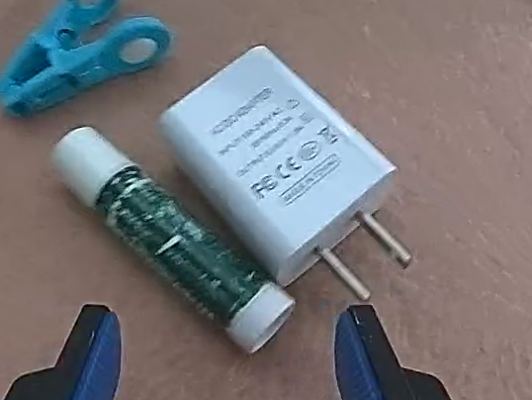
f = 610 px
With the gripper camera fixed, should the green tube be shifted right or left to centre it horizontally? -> Right.
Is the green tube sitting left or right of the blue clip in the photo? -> Right.
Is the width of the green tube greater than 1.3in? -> No.
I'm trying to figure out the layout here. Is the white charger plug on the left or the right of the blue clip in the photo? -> Right.
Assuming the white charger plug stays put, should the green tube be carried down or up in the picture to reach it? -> Up.
